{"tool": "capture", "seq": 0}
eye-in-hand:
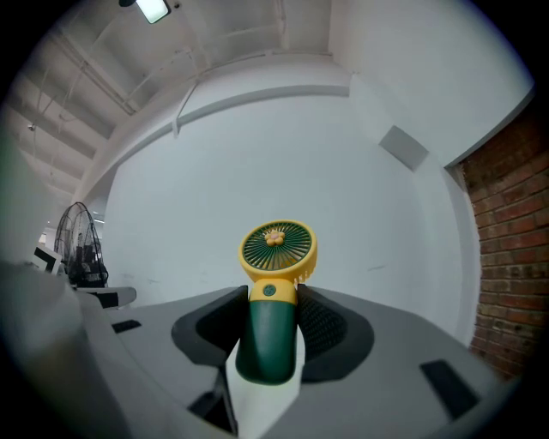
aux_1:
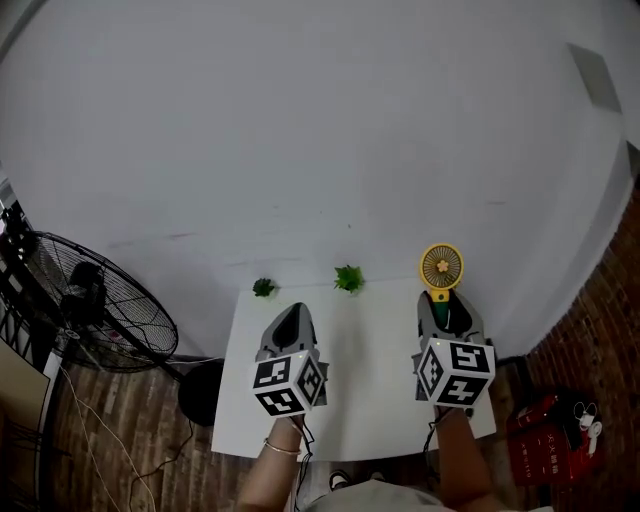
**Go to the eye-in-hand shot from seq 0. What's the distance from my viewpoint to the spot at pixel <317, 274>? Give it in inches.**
16.0

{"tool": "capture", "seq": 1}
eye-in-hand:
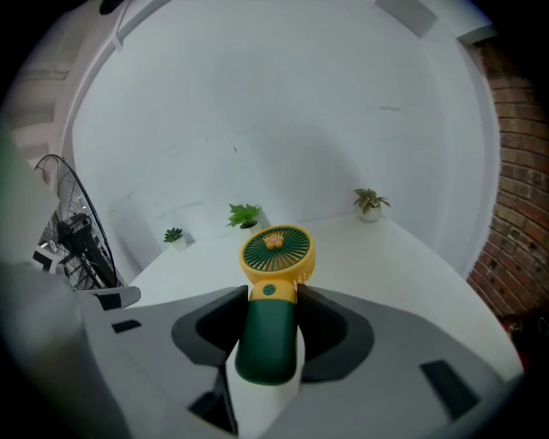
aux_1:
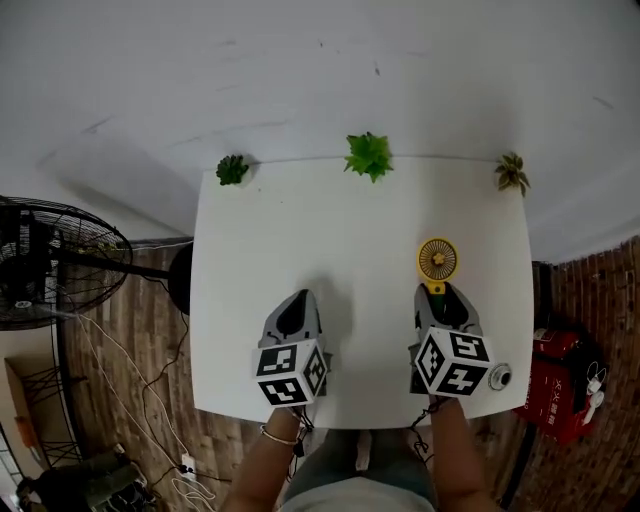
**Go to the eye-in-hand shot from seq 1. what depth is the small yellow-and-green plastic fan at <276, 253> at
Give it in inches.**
4.4

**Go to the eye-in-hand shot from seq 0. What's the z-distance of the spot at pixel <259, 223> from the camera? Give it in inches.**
18.5

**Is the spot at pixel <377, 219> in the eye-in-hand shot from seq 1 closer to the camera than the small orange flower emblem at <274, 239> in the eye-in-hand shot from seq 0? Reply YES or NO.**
NO

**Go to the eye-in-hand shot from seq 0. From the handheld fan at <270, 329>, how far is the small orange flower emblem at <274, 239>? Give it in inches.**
2.8

